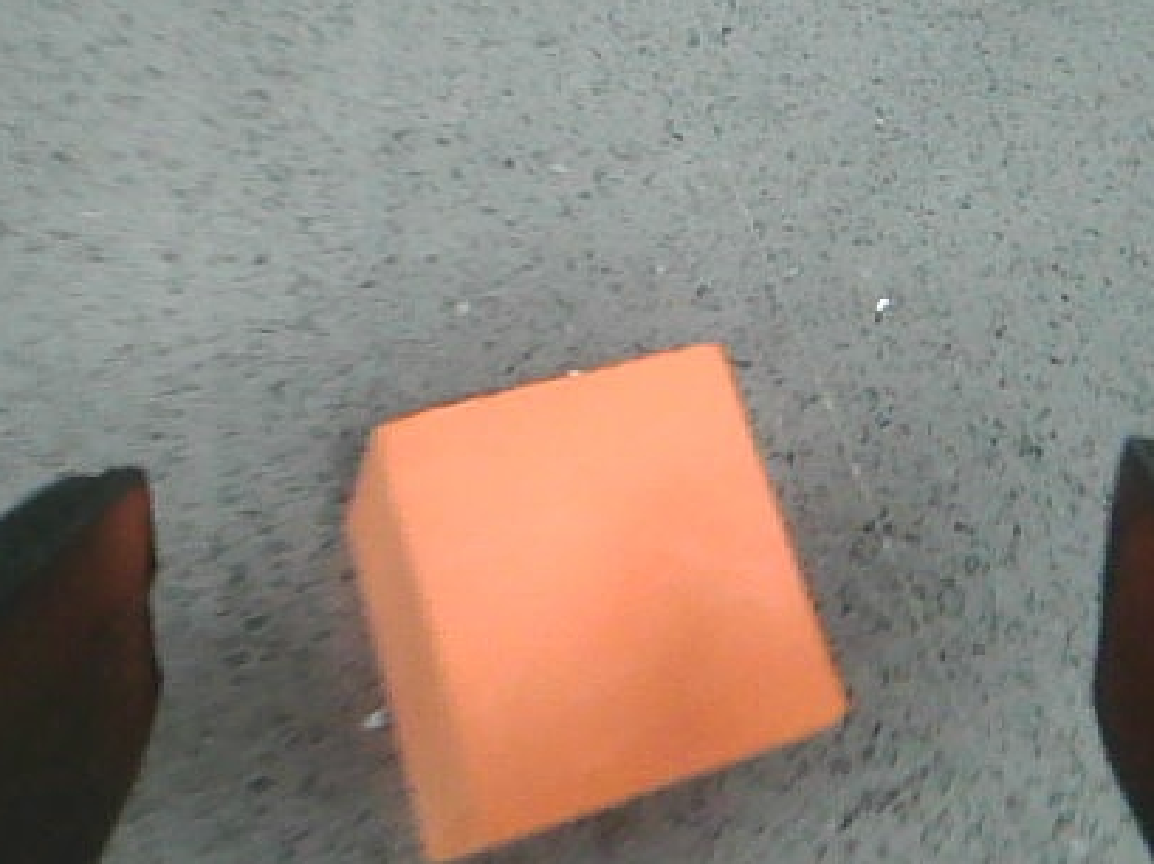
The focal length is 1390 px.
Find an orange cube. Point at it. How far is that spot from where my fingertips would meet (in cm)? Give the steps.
Where the fingertips would meet: pixel (620, 638), depth ≈ 11.6 cm
Orange cube: pixel (596, 622), depth ≈ 20.1 cm
Forward = object depth − fingertip depth = 20.1 − 11.6 = 8.5 cm
Right of the fingertips ≈ -0.4 cm
Down from the fingertips ≈ 2.2 cm
Distance = √(forward² + right² + down²) = √(8.5² + (-0.4)² + 2.2²) = 8.8 cm
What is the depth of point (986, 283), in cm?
32.9
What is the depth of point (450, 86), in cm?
31.1
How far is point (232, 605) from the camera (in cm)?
25.0
